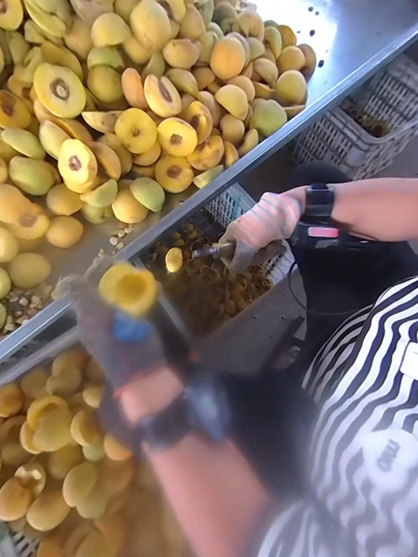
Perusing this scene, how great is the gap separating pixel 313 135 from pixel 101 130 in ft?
2.435

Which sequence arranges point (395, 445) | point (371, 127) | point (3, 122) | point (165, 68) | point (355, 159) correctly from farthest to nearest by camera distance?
point (371, 127), point (355, 159), point (165, 68), point (3, 122), point (395, 445)

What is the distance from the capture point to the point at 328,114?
2.414 ft

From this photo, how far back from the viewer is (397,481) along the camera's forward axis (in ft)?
0.552

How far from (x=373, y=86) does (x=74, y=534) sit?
1516 millimetres

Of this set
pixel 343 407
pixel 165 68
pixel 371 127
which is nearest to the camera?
pixel 343 407

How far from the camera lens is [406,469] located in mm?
169

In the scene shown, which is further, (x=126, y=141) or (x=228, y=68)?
(x=228, y=68)

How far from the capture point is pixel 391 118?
0.859m

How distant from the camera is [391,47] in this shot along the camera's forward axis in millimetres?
525

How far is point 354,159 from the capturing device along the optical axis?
30.17 inches

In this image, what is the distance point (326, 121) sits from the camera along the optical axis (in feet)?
2.493

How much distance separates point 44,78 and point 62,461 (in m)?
0.698

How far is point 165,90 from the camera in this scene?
42.9cm

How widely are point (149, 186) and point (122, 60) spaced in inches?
9.31

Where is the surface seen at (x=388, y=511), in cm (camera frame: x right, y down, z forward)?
(12.1, 15.7, 16.1)

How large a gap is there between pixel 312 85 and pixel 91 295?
2.475 ft

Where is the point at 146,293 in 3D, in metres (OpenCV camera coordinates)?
(-0.075, 0.018, 0.290)

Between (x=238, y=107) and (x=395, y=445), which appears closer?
(x=395, y=445)

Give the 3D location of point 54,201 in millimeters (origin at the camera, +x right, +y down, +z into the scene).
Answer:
(-283, -141, 437)

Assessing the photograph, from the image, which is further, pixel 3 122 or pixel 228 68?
pixel 228 68

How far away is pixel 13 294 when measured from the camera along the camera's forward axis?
42.7 cm

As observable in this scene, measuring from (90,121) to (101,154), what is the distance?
0.213 feet
